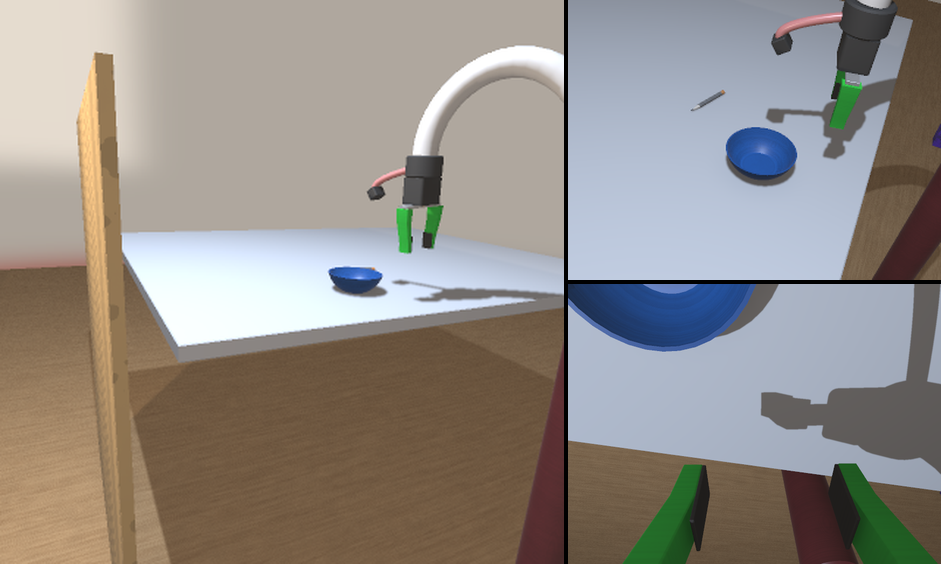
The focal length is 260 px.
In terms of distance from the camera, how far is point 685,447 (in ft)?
0.850

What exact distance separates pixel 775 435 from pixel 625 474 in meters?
1.481

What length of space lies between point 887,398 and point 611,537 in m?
2.127

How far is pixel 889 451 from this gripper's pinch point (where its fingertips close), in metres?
0.195

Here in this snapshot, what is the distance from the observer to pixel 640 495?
5.220 ft

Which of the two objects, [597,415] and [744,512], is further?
[744,512]

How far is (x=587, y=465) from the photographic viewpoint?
1.436 metres

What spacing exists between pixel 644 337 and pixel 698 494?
0.110 m

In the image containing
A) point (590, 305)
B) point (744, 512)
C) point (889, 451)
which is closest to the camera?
point (590, 305)

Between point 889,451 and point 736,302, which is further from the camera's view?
point 889,451

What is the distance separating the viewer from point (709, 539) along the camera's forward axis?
74.74 inches

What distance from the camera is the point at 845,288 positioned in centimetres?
18.5

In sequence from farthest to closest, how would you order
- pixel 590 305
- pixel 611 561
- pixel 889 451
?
pixel 611 561 > pixel 889 451 > pixel 590 305

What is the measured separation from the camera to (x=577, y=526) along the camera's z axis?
173.2cm

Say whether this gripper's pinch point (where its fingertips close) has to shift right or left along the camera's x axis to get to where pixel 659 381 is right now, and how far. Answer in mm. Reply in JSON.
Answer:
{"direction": "left", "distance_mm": 89}

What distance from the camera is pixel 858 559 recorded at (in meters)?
2.169

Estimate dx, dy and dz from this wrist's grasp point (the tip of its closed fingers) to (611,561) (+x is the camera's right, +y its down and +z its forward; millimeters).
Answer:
(-1121, 1032, 1849)

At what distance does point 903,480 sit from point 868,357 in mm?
172

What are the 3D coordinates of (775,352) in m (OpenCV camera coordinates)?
(0.017, -0.059, 0.209)

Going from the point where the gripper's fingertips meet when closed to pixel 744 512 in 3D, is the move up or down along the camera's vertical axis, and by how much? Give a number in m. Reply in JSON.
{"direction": "down", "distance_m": 0.576}

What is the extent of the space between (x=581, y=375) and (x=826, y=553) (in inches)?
14.93

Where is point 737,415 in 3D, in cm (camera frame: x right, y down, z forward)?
(-1.6, -0.8, 24.1)

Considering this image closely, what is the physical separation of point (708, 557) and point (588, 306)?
2208 mm

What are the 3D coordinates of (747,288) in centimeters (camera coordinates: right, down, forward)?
(-0.4, -7.7, 14.6)

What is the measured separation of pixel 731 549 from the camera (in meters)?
1.984

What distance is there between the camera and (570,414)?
231 mm

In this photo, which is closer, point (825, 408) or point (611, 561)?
point (825, 408)
